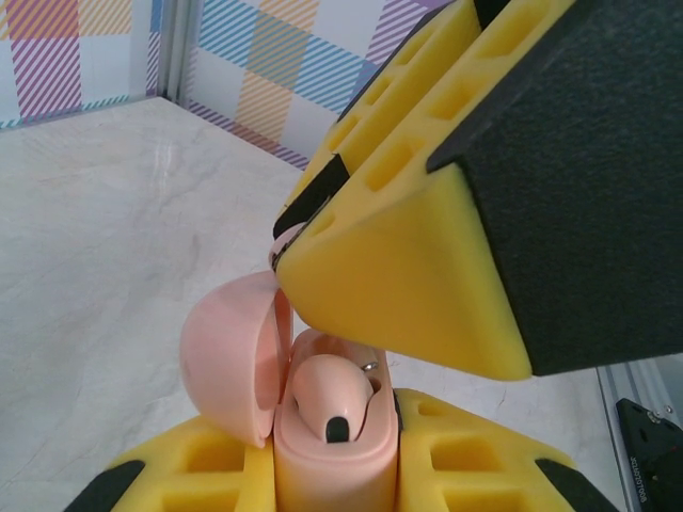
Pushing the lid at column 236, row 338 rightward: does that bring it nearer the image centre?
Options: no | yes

yes

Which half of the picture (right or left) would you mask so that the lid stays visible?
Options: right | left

right

